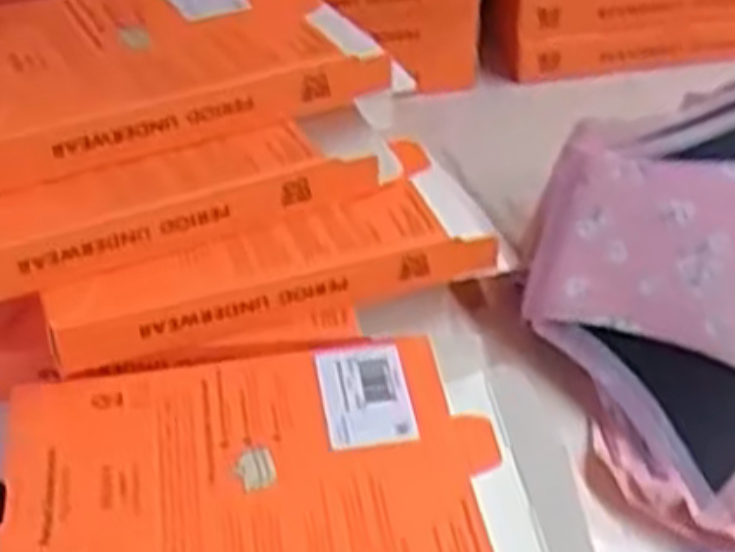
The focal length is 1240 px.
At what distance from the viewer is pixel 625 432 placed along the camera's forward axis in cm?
49.2

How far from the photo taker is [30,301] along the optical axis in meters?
0.51

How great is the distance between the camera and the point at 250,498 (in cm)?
45.1

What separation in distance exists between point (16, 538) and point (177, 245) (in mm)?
140

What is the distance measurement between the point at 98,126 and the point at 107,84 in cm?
2.2

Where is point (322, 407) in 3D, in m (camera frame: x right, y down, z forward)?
(-0.018, 0.051, 0.483)

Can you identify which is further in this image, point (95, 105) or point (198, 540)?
point (95, 105)

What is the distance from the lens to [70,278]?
511 millimetres

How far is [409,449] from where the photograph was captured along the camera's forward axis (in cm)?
47.2

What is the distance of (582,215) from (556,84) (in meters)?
0.21

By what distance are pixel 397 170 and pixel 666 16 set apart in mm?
249

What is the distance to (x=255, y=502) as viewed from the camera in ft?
1.48

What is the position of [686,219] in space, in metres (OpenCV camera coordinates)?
(0.133, -0.024, 0.511)

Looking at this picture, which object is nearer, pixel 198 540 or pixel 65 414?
pixel 198 540

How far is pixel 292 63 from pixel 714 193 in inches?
7.56

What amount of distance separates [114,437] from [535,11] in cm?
37.5

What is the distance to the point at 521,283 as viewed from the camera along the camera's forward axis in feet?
1.87

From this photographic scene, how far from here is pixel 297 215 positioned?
1.781 ft

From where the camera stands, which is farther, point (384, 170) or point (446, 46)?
point (446, 46)

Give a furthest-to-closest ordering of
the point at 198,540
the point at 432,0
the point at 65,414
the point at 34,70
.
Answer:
the point at 432,0 → the point at 34,70 → the point at 65,414 → the point at 198,540

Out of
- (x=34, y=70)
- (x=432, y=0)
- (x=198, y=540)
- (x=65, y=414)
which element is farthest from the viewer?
(x=432, y=0)

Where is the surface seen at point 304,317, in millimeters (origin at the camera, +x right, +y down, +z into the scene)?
(-27, 17, 526)

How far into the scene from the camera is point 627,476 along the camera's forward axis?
18.66 inches
